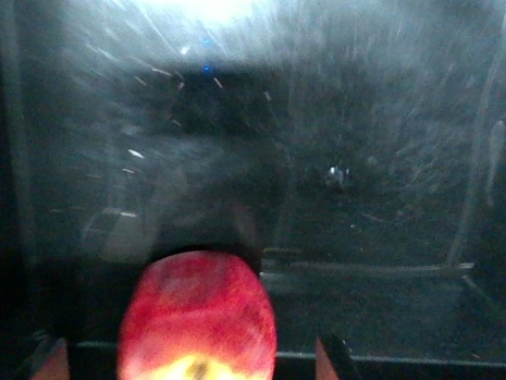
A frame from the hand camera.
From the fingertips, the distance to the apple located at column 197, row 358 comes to 0.3 in.
